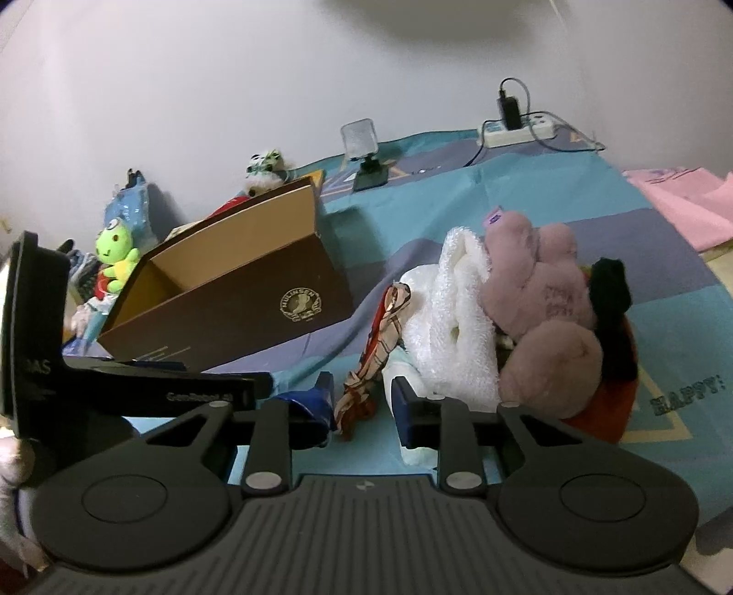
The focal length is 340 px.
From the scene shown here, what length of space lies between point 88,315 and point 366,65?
2.841 feet

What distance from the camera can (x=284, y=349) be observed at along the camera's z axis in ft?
1.209

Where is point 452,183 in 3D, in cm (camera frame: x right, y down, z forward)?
(14.0, -18.8, 53.3)

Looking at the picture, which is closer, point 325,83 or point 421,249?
point 421,249

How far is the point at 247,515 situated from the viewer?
4.5 centimetres

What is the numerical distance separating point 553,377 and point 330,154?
73.0 centimetres

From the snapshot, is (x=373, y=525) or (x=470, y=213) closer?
(x=373, y=525)

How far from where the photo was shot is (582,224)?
1.237 ft

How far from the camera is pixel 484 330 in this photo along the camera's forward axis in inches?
8.53

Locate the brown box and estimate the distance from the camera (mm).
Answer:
(256,293), 328 mm

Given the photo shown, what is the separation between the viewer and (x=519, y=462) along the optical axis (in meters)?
0.063

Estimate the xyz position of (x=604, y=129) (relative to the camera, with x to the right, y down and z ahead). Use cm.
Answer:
(58.5, -41.5, 61.7)

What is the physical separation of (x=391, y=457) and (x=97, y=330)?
744mm

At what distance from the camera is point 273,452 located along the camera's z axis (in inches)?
2.58

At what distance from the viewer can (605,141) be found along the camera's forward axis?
25.10 inches

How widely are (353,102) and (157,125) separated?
524 millimetres

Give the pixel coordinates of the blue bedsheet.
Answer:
(677, 320)

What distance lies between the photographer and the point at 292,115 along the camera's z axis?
27.40 inches

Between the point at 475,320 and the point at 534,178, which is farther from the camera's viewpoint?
the point at 534,178
